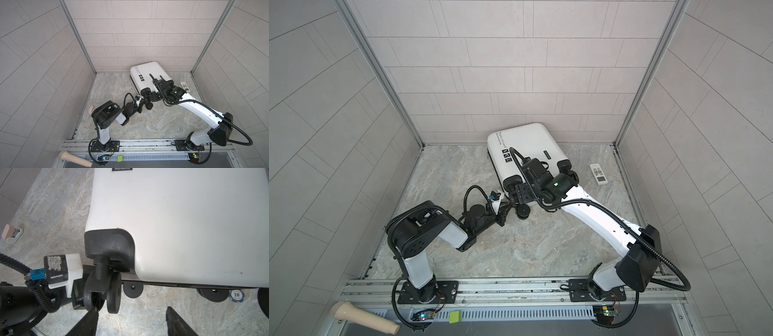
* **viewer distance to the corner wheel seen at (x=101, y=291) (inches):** 4
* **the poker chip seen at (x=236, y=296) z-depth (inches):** 10
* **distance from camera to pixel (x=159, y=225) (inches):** 4
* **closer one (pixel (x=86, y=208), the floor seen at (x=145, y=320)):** floor seen at (x=145, y=320)
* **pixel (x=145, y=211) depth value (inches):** 4
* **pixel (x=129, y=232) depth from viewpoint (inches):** 4
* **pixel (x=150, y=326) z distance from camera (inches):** 11
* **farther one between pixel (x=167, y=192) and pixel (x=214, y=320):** pixel (x=214, y=320)
